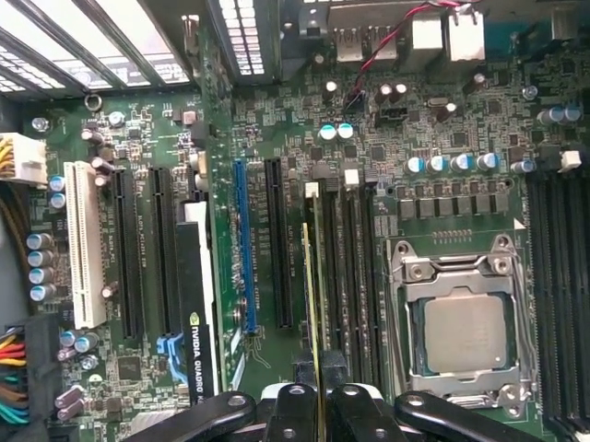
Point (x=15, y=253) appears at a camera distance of 192 millimetres.
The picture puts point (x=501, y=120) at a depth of 202 millimetres.
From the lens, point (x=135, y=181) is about 199 millimetres away.
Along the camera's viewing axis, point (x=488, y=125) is 202 millimetres out.
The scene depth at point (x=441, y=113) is 196 millimetres.
